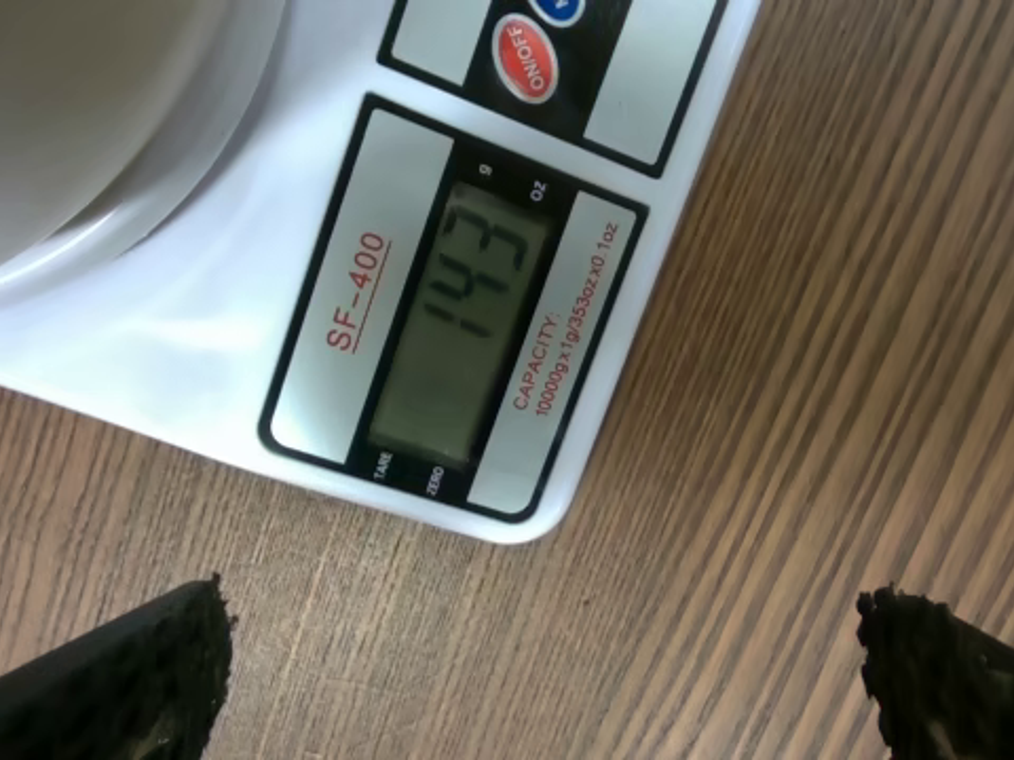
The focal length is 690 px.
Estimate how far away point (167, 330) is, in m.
0.12
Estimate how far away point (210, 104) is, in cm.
11.3
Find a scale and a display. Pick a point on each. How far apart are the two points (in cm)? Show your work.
Scale: at (358, 330), depth ≈ 12.7 cm
Display: at (432, 408), depth ≈ 13.2 cm
Difference in the image plane ≈ 2.0 cm
Depth difference = 13.2 - 12.7 = 0.5 cm
Straight-line distance = sqrt(difference in the image plane^2 + depth difference^2) = sqrt(2.0^2 + 0.5^2) = 2.1 cm
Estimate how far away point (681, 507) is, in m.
0.16
